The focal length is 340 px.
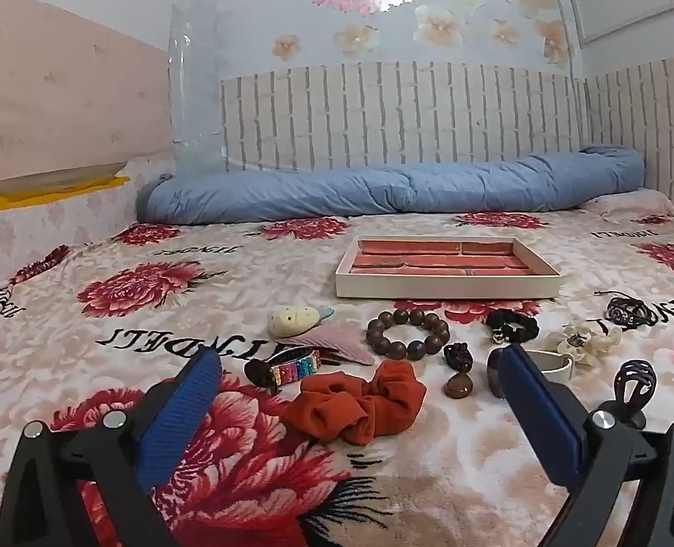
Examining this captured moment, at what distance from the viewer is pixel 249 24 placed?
1.246 metres

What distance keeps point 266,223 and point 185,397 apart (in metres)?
1.017

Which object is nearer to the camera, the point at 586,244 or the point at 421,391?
the point at 421,391

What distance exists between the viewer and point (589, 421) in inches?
2.31

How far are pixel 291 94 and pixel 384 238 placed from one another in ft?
3.429

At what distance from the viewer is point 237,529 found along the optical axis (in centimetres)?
14.3

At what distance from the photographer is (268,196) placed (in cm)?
108.4

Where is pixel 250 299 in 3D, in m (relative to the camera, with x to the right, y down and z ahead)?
(-0.127, 0.038, 0.488)

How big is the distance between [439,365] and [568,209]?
1.076 metres

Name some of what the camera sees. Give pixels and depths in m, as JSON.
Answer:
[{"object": "divided tray", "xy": [445, 284], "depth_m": 0.440}]

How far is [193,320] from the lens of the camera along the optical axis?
430 mm

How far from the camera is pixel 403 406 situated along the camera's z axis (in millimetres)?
211

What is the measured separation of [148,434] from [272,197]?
3.509 feet

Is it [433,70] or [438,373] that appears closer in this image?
[438,373]

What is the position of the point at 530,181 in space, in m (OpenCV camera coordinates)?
(0.663, -0.311, 0.995)

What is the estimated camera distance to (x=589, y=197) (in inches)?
37.07

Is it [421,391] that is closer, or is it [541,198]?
[421,391]

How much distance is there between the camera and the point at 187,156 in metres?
1.452
